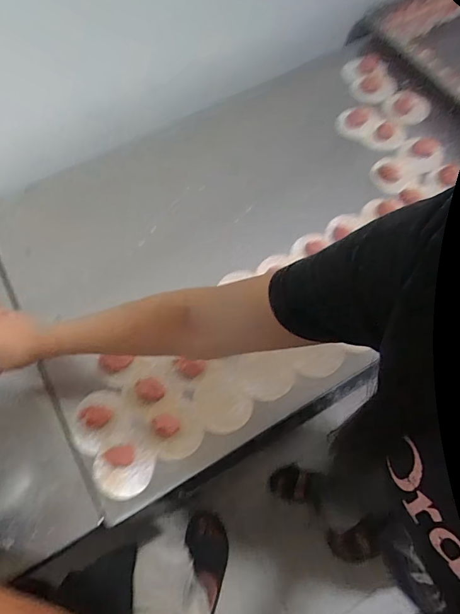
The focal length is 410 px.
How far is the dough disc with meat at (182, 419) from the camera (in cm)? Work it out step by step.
Edges: (156, 402), (187, 457)
Actual span ≈ 8.7 cm
Span in pixels = √((187 − 156)² + (457 − 402)²) = 63 px
Depth = focal length × actual span / span in pixels = 410 × 8.7 / 63 = 56.6 cm
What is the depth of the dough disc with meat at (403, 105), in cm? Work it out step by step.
Edges: (390, 96), (426, 118)
Actual span ≈ 8.2 cm
Span in pixels = √((426 − 390)² + (118 − 96)²) = 42 px
Depth = focal length × actual span / span in pixels = 410 × 8.2 / 42 = 80.0 cm
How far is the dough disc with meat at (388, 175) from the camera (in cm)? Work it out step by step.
Edges: (370, 176), (411, 176)
Actual span ≈ 7.4 cm
Span in pixels = 411 − 370 = 41 px
Depth = focal length × actual span / span in pixels = 410 × 7.4 / 41 = 74.0 cm
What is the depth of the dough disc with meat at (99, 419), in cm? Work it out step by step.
Edges: (94, 392), (94, 457)
Actual span ≈ 9.2 cm
Span in pixels = 457 − 392 = 65 px
Depth = focal length × actual span / span in pixels = 410 × 9.2 / 65 = 58.0 cm
